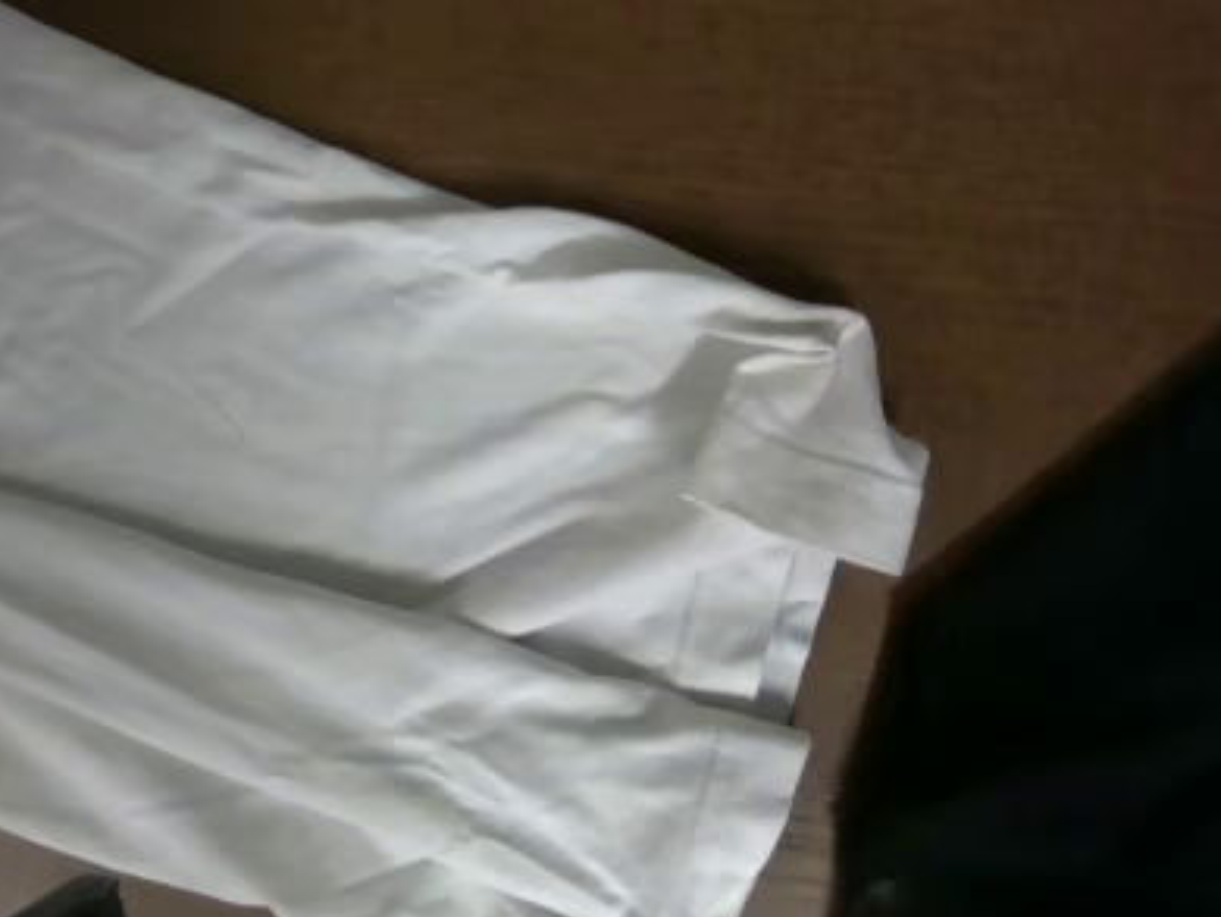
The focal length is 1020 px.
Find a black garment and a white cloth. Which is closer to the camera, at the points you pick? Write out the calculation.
Black garment: at (1166, 912), depth ≈ 27.6 cm
White cloth: at (73, 442), depth ≈ 33.1 cm
Depths: 27.6 < 33.1
Closer: black garment
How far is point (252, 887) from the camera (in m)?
0.33
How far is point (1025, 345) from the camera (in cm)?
27.9
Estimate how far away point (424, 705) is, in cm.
30.2
